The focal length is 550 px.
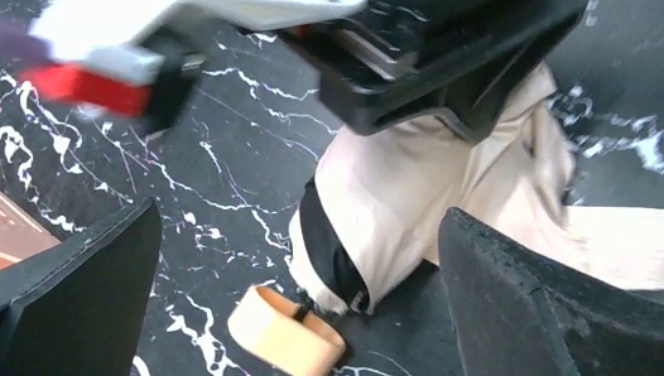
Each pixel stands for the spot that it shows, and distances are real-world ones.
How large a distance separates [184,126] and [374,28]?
0.783 feet

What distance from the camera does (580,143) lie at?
0.808 ft

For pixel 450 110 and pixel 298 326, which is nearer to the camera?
pixel 450 110

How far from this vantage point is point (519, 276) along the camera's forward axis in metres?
0.097

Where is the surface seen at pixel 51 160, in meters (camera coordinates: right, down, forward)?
(-0.212, -0.020, 0.399)

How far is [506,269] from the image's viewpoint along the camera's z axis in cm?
10.2

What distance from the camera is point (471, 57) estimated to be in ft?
0.508

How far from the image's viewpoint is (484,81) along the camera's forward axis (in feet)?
0.639

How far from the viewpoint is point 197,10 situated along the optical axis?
0.119 m

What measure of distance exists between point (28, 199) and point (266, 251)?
0.218 metres

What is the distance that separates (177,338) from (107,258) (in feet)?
0.738

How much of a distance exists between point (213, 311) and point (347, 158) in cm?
13.9

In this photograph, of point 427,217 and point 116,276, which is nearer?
point 116,276

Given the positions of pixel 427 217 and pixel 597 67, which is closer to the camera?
pixel 427 217

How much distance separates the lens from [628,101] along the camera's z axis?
24.1cm

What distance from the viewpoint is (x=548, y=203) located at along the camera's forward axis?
227mm

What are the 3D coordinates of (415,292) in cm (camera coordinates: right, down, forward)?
(3.9, 4.9, 26.5)

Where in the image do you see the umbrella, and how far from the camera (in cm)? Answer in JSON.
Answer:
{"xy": [415, 202], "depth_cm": 22.4}
